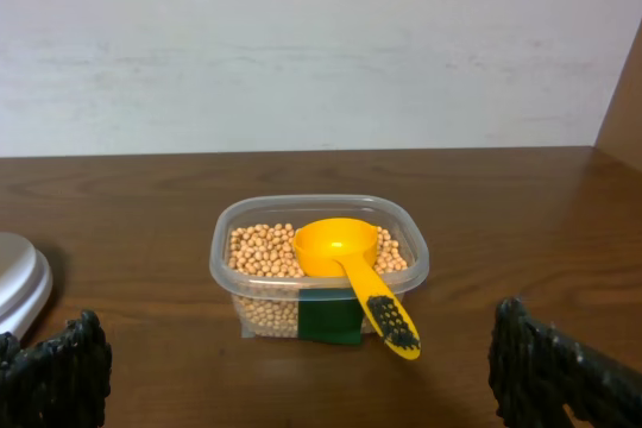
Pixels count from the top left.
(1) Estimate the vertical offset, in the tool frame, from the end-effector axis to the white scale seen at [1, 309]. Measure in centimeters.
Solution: 11.4 centimeters down.
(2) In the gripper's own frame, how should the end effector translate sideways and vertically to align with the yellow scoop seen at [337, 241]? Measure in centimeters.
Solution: 3.7 centimeters to the right / 8.3 centimeters down.
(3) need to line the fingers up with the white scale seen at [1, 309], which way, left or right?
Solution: Left.
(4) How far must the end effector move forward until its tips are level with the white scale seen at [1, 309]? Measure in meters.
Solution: Approx. 0.156 meters.
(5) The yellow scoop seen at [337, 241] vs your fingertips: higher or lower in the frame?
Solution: Higher.
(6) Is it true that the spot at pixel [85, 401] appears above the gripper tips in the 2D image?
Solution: No.
